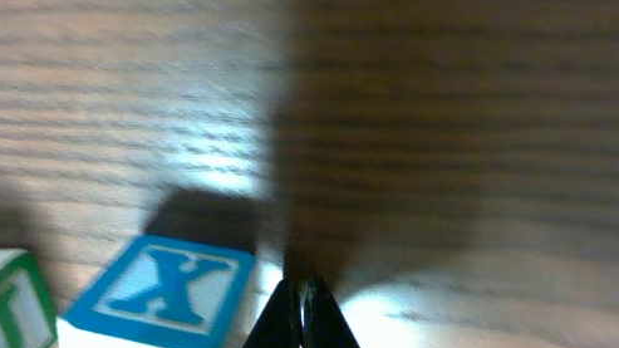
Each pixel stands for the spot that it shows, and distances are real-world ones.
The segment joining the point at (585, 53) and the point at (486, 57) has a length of 0.6 inches.
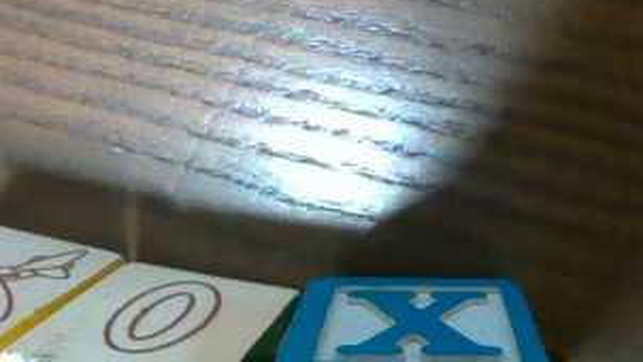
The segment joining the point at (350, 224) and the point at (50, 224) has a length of 2.2 inches.
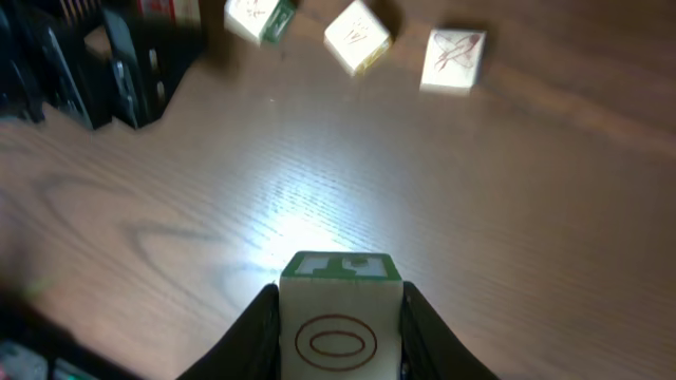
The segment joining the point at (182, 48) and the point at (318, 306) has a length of 8.1 inches.
